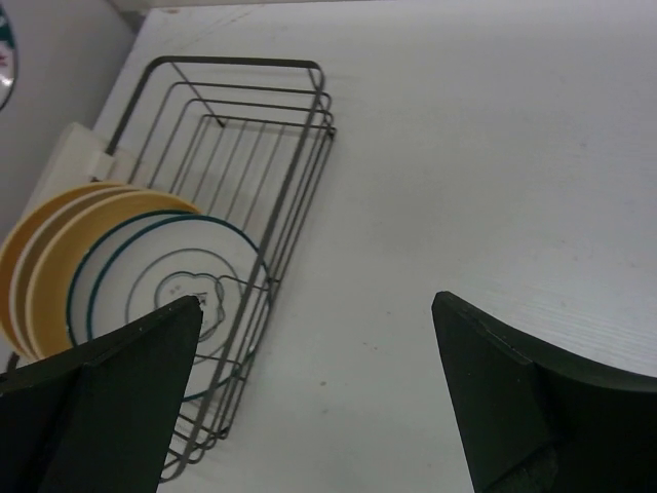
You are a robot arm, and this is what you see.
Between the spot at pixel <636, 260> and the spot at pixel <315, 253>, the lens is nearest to the spot at pixel <636, 260>.
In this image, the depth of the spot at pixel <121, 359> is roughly 9.3 cm.
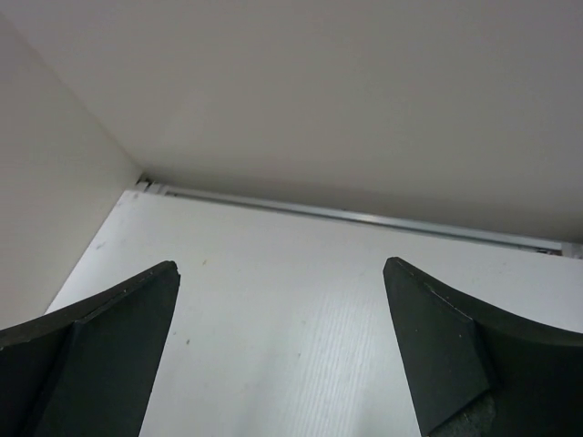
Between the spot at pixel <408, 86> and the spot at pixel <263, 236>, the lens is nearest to the spot at pixel <408, 86>.
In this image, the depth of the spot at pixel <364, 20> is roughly 29.4 cm.
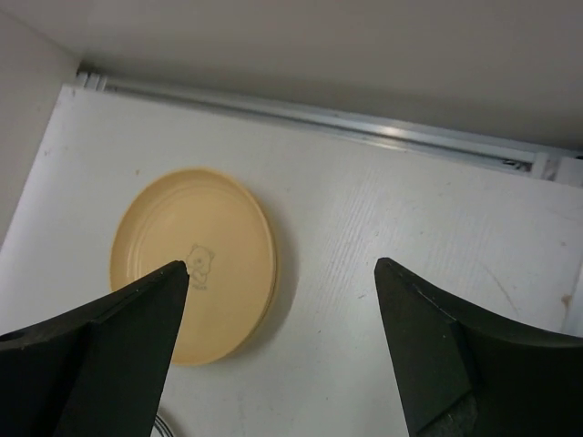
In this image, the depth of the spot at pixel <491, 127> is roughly 34.7 cm.
